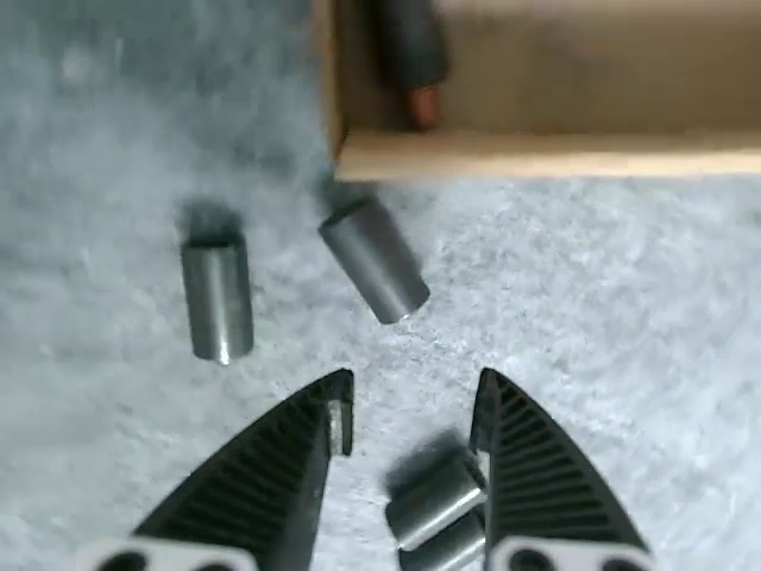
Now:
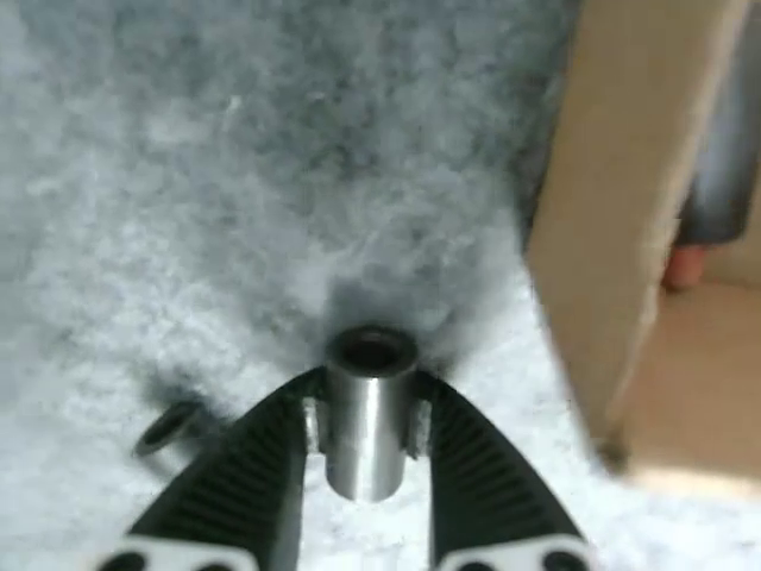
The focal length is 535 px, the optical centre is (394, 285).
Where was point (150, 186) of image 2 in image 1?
[65, 112]
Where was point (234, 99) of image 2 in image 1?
[116, 41]
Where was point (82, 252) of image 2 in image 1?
[20, 172]
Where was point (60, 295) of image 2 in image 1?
[5, 212]
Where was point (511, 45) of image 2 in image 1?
out of view
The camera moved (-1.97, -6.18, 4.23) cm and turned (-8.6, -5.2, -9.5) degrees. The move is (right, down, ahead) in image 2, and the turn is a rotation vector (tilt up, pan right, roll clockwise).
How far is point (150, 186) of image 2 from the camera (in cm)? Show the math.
Match in image 1: (65, 112)
Lens distortion: small
Without the rotation = (65, 112) rotated by (8.6, 5.2, 9.5) degrees = (148, -21)
Disparity in y = -21 - 186 = -207 px
Pixels from centre = -21 - 285 = -306 px
Depth = (focal length * move down - pixels from centre * move ahead) / disparity = (535 * (-6.18) - (-306) * 4.23) / (-207) = (-3306.3 - (-1294.38)) / (-207) = -2011.92 / (-207) = 9.7 cm
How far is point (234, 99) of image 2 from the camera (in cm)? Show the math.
Match in image 1: (116, 41)
Lens distortion: small
Without the rotation = (116, 41) rotated by (8.6, 5.2, 9.5) degrees = (205, -93)
Disparity in y = -93 - 99 = -192 px
Pixels from centre = -93 - 285 = -378 px
Depth = (focal length * move down - pixels from centre * move ahead) / disparity = (535 * (-6.18) - (-378) * 4.23) / (-192) = (-3306.3 - (-1598.94)) / (-192) = -1707.36 / (-192) = 8.9 cm
